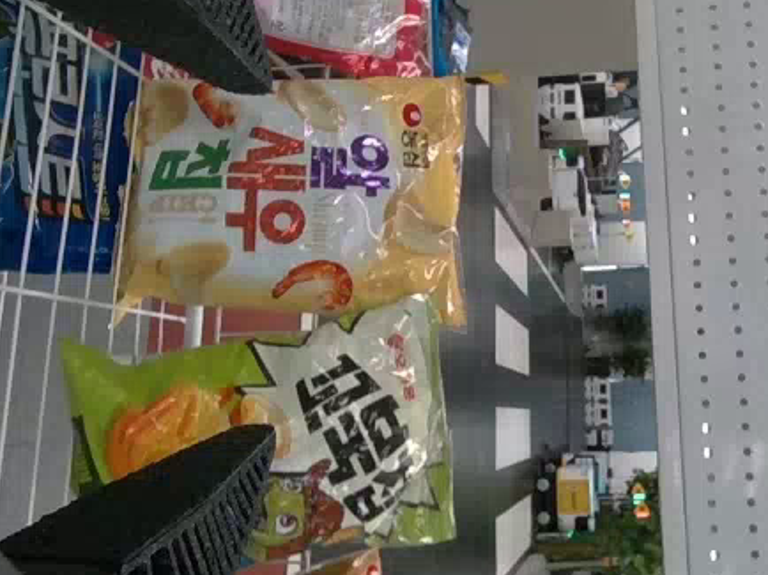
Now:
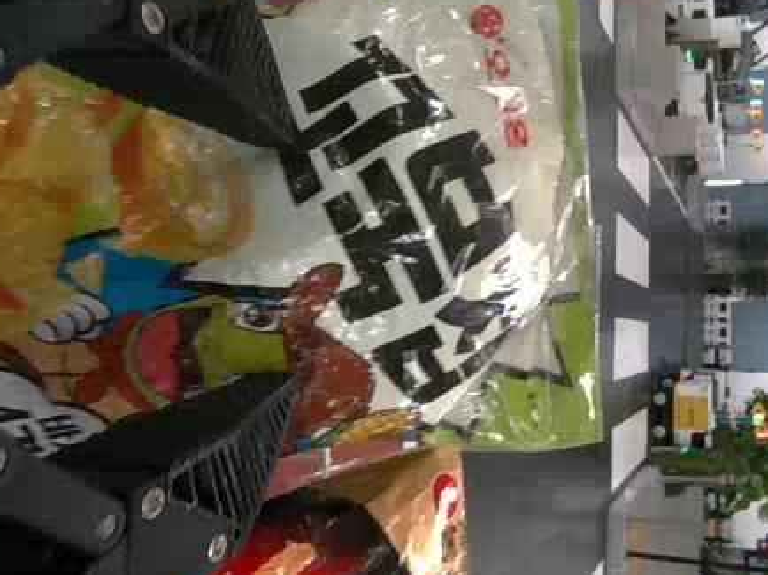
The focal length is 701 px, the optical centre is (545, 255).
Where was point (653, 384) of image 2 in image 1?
[537, 470]
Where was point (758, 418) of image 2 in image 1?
[638, 498]
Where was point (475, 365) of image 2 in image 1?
[390, 502]
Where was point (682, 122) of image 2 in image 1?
[556, 216]
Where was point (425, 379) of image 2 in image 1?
[367, 510]
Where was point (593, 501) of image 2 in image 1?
out of view
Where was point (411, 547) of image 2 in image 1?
out of view
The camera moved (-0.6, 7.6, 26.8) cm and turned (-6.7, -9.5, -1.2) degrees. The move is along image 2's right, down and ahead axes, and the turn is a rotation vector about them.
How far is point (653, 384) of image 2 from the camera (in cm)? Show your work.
Same point in image 1: (537, 470)
Lens distortion: small
Corrected for the turn = (537, 470) rotated by (6.7, 9.5, 1.2) degrees = (649, 386)
Parallax in x = 649 - 653 = -4 px, too small to triangulate
Estimated depth ~ 686.2 cm
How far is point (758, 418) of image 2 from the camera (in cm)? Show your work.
Same point in image 1: (638, 498)
Lens distortion: small
Corrected for the turn = (638, 498) rotated by (6.7, 9.5, 1.2) degrees = (751, 419)
Parallax in x = 751 - 758 = -7 px, too small to triangulate
Estimated depth ~ 691.2 cm
